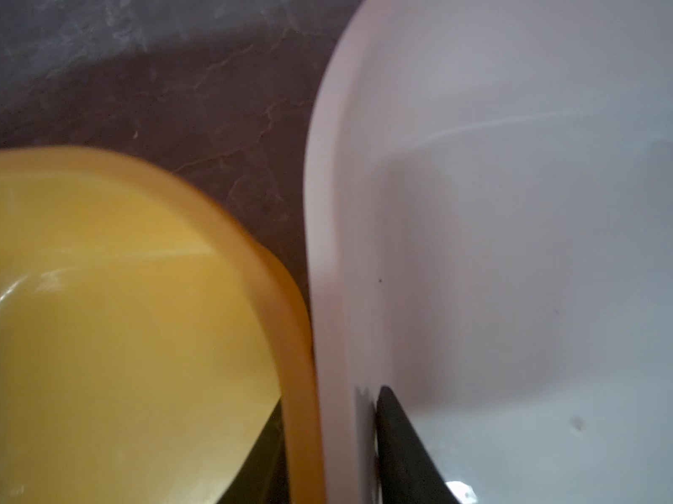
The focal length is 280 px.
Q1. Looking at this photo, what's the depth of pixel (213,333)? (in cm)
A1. 11 centimeters

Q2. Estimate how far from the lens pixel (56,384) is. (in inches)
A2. 5 inches

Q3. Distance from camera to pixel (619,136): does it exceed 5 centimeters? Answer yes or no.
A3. yes

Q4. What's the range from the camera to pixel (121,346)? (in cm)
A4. 11 centimeters

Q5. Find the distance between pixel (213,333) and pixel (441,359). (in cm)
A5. 9 centimeters

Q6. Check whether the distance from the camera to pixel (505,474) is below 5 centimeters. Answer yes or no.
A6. no

